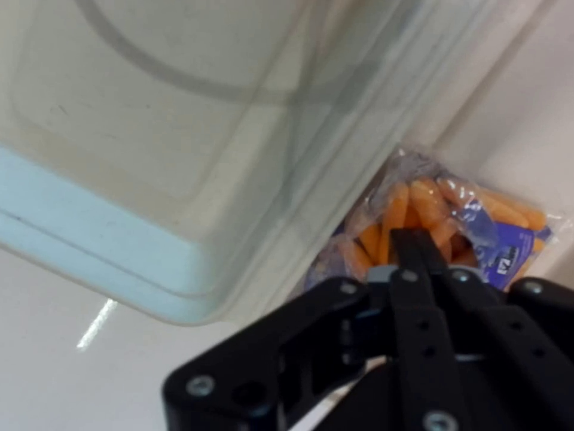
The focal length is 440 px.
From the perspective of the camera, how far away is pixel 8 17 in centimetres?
16.3

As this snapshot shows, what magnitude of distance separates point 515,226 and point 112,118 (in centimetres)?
16.9

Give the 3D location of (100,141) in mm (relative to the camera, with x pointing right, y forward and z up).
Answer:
(-74, 183, 29)

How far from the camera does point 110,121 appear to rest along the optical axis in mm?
179

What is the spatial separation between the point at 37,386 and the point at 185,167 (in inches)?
5.94

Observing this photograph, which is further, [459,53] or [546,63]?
[546,63]

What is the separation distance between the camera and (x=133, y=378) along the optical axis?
9.50 inches

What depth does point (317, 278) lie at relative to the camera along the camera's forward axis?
0.183 m

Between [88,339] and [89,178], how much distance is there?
0.089m

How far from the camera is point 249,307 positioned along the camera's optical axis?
177 millimetres

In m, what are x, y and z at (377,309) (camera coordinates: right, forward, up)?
(0.025, 0.120, -0.026)

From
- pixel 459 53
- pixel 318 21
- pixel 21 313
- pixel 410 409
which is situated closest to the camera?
pixel 410 409

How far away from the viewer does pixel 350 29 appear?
163 millimetres

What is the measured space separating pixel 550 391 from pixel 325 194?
95 mm

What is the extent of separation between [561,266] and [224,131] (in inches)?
6.77

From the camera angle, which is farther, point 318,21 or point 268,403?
point 318,21

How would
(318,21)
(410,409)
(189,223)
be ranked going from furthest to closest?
(189,223) > (318,21) > (410,409)

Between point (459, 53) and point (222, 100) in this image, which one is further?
point (222, 100)

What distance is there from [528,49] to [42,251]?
0.709 ft

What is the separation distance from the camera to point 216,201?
0.630 ft

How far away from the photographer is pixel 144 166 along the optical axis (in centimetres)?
18.7

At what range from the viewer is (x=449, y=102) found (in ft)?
0.576

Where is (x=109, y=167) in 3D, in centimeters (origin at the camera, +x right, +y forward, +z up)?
(-7.2, 18.7, 2.0)
